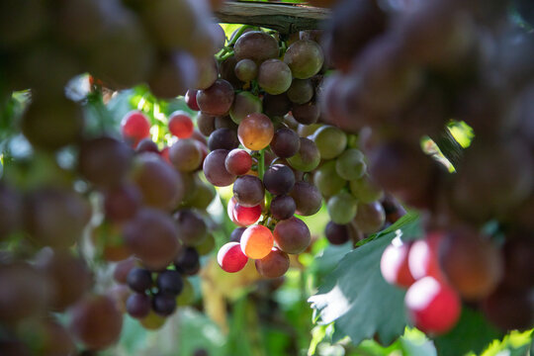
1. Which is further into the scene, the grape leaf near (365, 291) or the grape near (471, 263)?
The grape leaf
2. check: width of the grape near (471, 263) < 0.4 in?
Nope
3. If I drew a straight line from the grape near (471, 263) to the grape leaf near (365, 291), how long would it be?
17.0 cm
